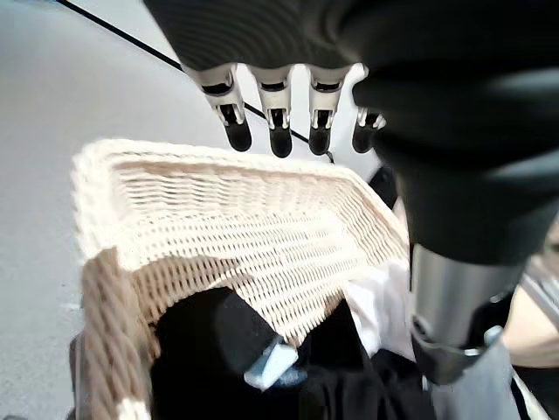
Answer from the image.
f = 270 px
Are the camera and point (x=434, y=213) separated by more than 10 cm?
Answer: no
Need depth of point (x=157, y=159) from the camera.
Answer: 24.7 cm
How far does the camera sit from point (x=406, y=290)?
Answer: 29.0 cm
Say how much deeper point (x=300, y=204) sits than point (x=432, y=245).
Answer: 29.9 cm
